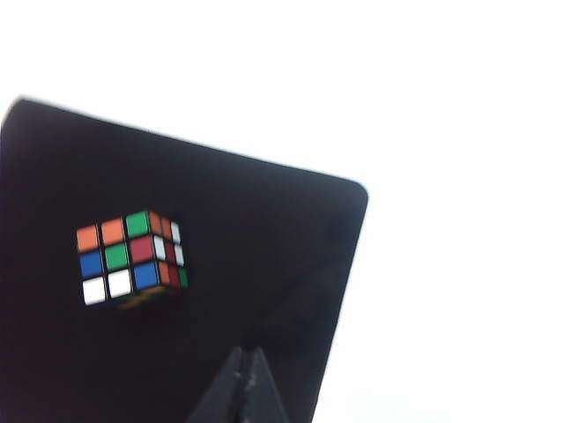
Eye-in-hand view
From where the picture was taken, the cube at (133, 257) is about 0.29 metres away.
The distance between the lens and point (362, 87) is 0.36 metres.
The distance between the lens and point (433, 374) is 0.31 metres.
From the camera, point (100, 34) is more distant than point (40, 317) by 0.06 metres.
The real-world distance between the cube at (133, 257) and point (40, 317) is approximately 0.13 metres.
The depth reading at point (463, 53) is 0.36 metres.
